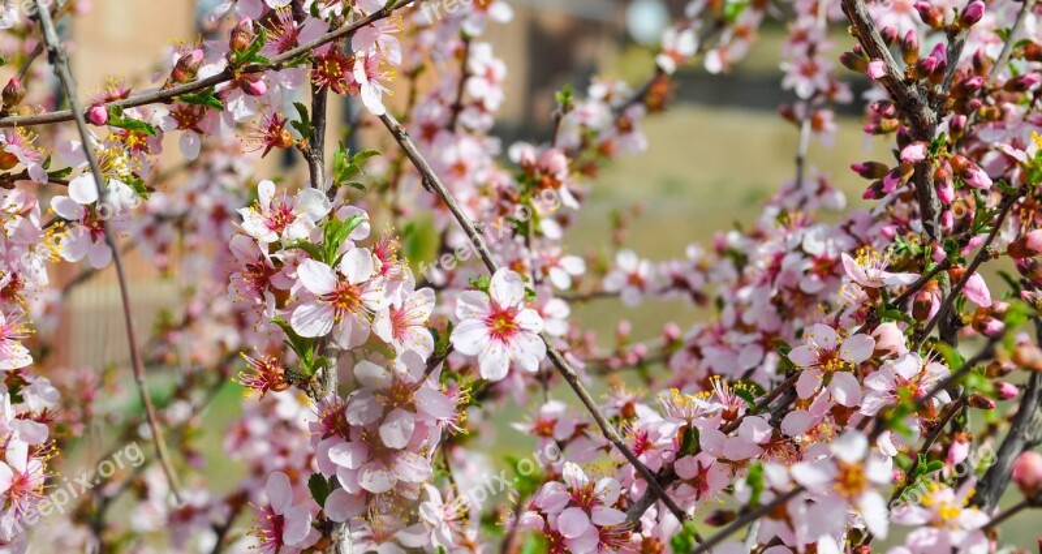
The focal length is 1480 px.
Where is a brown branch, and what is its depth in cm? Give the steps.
Location: (494, 266)
Endpoints: (384, 114), (681, 520)
Span in pixels = √((681 - 384)² + (520 - 114)²) = 503 px
Real span ≈ 11.8 cm
Distance = focal length · real span / span in pixels = 1480 · 11.8 / 503 = 34.7 cm
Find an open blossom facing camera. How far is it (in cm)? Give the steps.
Location: (499, 327)
Endpoints: (492, 275), (506, 376)
Span in pixels = √((506 - 492)² + (376 - 275)²) = 102 px
Real span ≈ 2.3 cm
Distance = focal length · real span / span in pixels = 1480 · 2.3 / 102 = 33.4 cm
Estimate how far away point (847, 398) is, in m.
0.337
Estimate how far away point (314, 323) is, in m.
0.332
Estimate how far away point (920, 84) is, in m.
0.374
